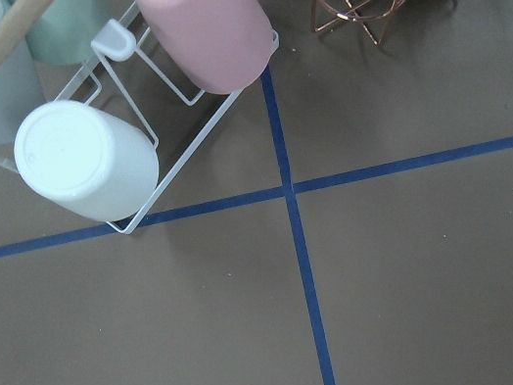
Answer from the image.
Q1. Tell me the width of the white cup at 87,161 in the real world.
A: 3.8 centimetres
B: 6.1 centimetres
A1. B

Q2. From end to end, how long is the white cup at 87,161?
A: 18.5 centimetres
B: 78.2 centimetres
C: 38.0 centimetres
D: 9.0 centimetres
A2. D

Q3. depth from camera for the white cup at 87,161
A: 25.4 centimetres
B: 49.6 centimetres
C: 96.8 centimetres
D: 188.9 centimetres
A3. A

